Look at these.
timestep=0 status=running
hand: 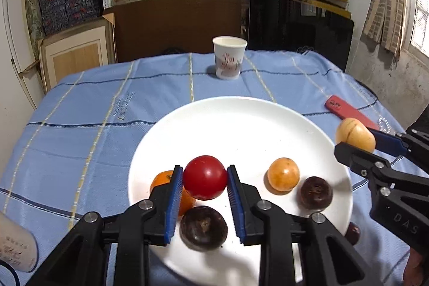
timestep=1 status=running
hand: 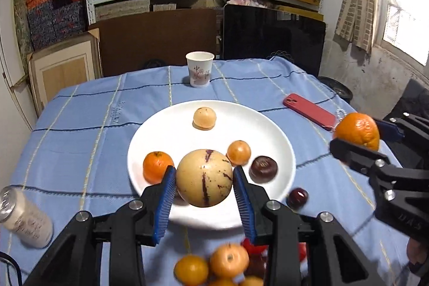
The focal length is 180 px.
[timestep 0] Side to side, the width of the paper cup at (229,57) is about 0.059m.
